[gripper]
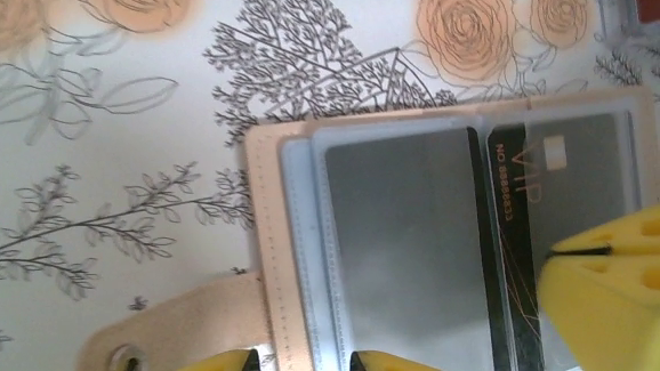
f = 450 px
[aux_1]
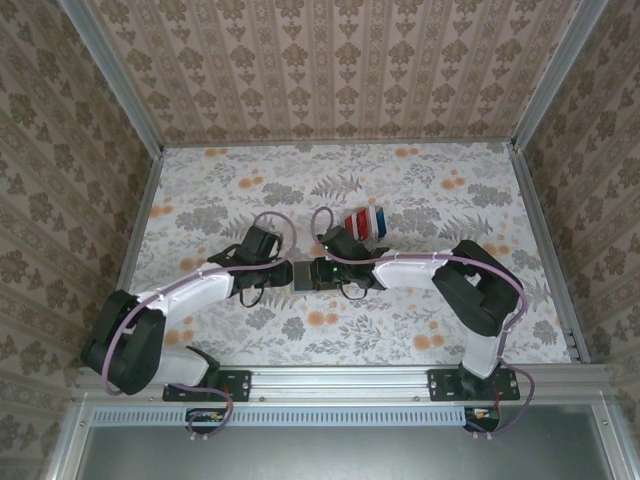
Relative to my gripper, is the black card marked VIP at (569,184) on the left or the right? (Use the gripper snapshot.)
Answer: Right
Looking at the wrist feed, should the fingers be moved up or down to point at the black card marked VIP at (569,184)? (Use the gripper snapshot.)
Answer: Up
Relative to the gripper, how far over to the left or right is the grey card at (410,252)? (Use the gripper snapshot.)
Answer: Right by 3.4 cm
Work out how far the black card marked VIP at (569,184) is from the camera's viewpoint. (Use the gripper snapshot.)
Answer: About 15.8 cm
